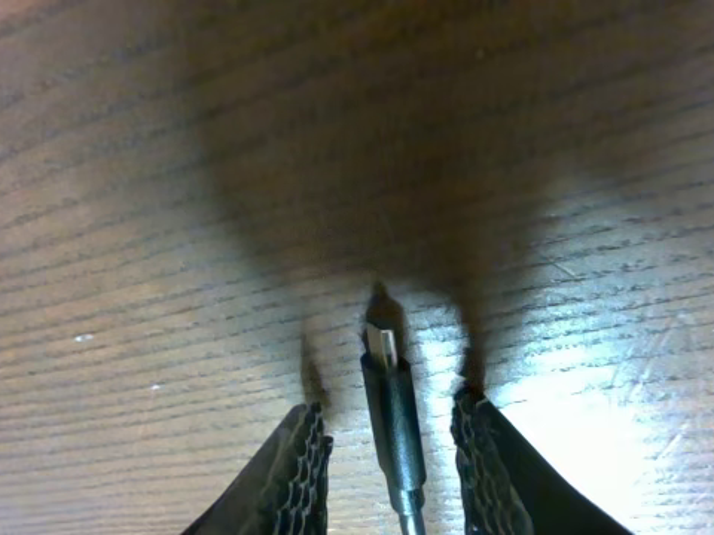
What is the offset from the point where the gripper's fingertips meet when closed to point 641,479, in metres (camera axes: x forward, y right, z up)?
(0.001, 0.055, -0.009)

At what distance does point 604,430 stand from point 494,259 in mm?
44

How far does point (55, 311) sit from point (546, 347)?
92mm

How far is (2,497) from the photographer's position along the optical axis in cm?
13.4

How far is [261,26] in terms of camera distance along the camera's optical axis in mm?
63

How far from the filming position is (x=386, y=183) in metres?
0.071

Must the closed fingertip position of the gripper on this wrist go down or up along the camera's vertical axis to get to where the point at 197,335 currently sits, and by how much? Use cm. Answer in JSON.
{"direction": "up", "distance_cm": 2.2}

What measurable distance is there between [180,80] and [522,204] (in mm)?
52

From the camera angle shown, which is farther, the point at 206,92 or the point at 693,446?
the point at 693,446

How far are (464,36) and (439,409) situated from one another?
0.066 metres

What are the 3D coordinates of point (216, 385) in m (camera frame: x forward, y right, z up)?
(0.099, -0.028, -0.024)

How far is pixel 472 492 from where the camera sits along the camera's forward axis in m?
0.064

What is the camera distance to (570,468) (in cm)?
9.7

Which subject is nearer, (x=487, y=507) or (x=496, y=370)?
(x=487, y=507)

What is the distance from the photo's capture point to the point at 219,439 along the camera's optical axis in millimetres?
108

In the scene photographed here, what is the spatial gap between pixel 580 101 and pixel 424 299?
38 mm

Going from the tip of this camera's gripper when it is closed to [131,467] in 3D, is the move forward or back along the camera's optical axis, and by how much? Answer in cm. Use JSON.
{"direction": "forward", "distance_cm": 2.3}

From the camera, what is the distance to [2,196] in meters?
0.083

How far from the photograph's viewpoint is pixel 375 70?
0.064 m

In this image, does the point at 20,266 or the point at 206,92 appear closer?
the point at 206,92

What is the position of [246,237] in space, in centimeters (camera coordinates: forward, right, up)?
(8.0, -1.8, 0.5)

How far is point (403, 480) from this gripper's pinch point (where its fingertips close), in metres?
0.011

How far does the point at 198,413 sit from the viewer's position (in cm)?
10.4

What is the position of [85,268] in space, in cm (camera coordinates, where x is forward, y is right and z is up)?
(8.8, -4.9, 0.0)
